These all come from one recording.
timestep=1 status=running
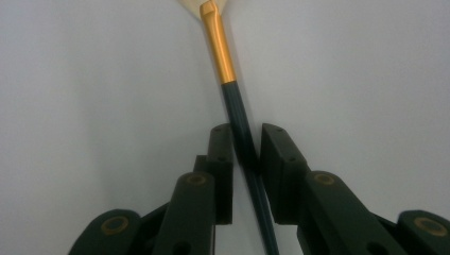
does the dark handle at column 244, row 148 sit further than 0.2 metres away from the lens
No
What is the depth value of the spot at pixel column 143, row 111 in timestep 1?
About 0.109 metres
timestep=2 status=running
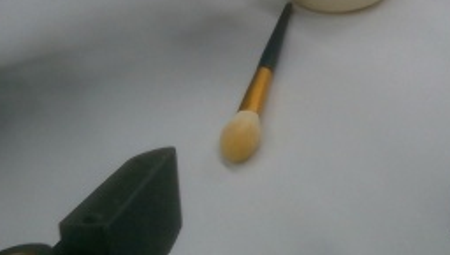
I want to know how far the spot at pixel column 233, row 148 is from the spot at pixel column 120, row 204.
About 0.152 metres
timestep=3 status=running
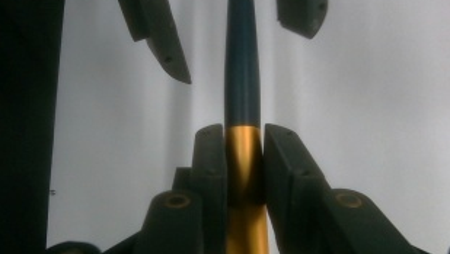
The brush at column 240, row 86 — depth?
About 0.092 metres
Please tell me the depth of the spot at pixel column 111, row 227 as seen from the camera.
About 0.171 metres
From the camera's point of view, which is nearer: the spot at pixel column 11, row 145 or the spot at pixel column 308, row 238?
The spot at pixel column 308, row 238
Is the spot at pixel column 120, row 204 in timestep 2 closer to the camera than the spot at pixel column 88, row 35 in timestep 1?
Yes
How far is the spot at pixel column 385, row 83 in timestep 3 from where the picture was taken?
About 0.203 metres
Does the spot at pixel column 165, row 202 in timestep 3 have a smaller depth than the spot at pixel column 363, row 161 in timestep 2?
Yes
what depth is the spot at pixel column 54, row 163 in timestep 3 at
About 0.170 metres
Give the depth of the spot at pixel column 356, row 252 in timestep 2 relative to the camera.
About 0.175 metres
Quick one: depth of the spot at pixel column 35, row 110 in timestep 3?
About 0.177 metres
